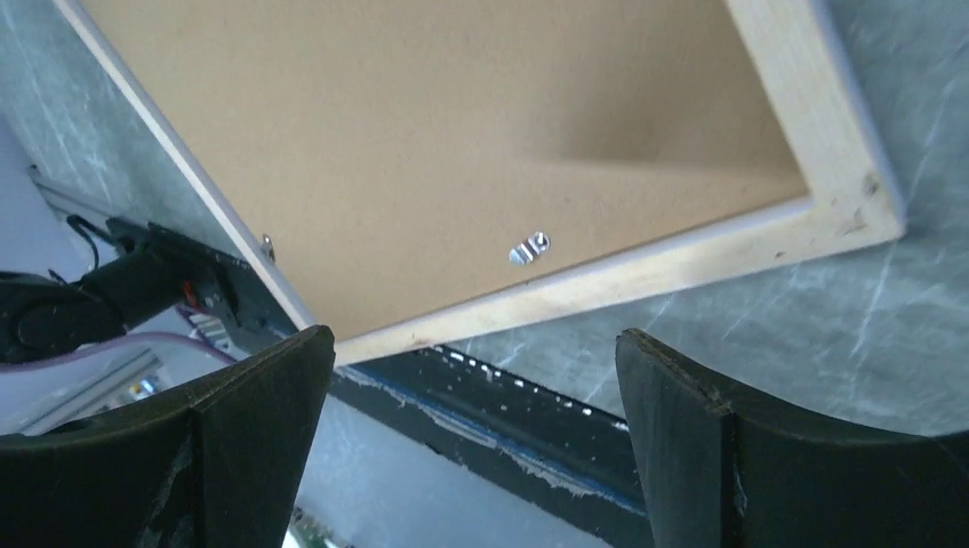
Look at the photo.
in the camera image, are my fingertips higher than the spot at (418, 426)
Yes.

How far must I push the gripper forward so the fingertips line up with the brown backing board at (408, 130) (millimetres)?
106 millimetres from the fingertips.

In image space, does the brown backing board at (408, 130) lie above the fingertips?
Yes.

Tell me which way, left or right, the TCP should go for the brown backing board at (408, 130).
left

